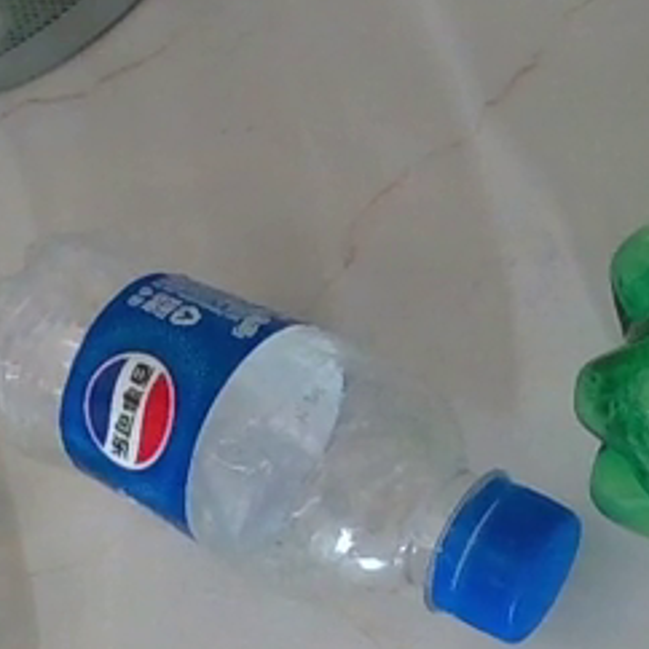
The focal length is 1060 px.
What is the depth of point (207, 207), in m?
0.313
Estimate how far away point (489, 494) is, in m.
0.207
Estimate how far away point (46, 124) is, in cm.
36.4
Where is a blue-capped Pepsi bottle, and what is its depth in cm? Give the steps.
Location: (312, 462)
Edges: (215, 550), (331, 332)
Size in the image = √((331 − 215)² + (550 − 332)²) = 247 px
Physical size ≈ 5.5 cm
Distance from the camera = focal length × physical size / size in the image = 1060 × 5.5 / 247 = 23.6 cm
